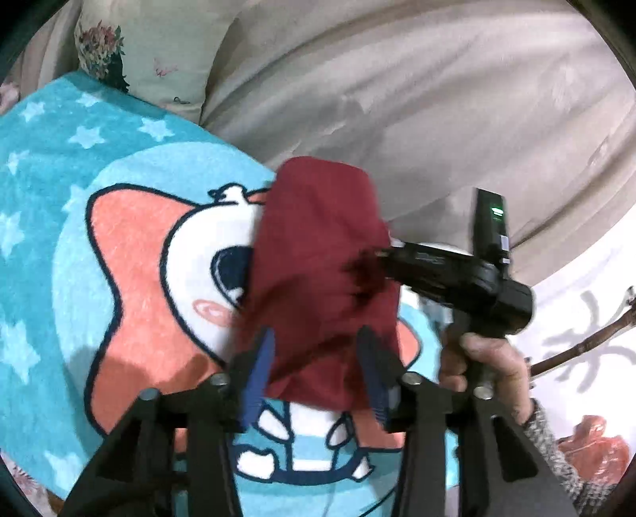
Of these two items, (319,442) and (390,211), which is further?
(390,211)

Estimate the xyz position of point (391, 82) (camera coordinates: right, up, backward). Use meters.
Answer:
(0.107, 0.268, -0.266)

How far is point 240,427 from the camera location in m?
0.063

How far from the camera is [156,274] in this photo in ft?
0.645

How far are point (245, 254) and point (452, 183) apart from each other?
0.371 m

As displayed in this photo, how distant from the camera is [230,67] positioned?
26.2cm

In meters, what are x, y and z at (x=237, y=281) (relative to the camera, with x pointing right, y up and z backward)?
(-0.086, -0.014, -0.251)

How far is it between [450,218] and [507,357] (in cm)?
39.0

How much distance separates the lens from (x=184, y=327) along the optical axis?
0.637 ft

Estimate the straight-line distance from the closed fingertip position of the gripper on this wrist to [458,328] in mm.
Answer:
123

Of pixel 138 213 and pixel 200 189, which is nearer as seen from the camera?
pixel 138 213

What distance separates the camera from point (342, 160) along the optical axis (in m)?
0.389

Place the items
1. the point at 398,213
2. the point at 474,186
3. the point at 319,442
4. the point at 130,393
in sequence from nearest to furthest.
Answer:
the point at 130,393 → the point at 319,442 → the point at 474,186 → the point at 398,213

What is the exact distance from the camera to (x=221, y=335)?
21.5cm

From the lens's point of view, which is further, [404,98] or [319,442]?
[404,98]

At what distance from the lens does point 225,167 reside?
0.313m

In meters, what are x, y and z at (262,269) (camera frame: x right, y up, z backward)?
(-0.055, -0.002, -0.241)

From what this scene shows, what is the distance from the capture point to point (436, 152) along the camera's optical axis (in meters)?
0.339

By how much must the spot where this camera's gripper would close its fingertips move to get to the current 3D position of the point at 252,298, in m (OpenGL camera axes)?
(-0.064, 0.004, -0.105)

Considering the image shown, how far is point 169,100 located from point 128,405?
0.398 metres

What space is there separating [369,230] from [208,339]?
0.197 meters

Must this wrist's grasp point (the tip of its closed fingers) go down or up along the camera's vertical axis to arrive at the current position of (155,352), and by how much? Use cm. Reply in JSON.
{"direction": "down", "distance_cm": 3.8}

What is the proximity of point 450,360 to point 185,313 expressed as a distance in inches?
9.22

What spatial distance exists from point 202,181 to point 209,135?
0.103 metres

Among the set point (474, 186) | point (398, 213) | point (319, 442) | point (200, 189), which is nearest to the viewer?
point (319, 442)

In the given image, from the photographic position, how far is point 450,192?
400 mm

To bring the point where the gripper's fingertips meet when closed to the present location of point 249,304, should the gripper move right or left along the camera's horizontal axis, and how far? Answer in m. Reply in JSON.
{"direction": "left", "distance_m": 0.068}
